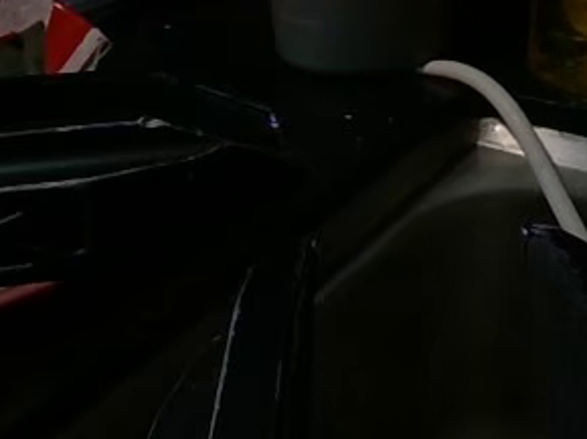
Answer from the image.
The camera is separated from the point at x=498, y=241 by 41 cm.
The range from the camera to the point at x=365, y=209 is 38 cm.
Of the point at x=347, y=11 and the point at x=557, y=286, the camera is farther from the point at x=347, y=11.
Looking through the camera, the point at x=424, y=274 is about 40 cm away.
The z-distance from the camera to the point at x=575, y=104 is 43 cm.
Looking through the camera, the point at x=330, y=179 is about 37 cm away.
